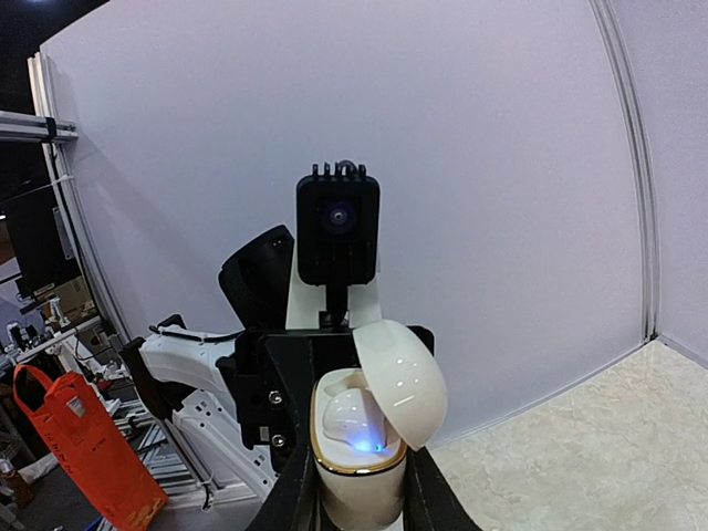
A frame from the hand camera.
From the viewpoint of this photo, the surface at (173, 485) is 67cm away.
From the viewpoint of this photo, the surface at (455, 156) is 56cm away.
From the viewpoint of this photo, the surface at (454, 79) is 53cm away.
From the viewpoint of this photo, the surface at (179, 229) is 54cm away.
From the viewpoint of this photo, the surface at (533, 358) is 66cm away.
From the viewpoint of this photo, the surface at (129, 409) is 103cm away.
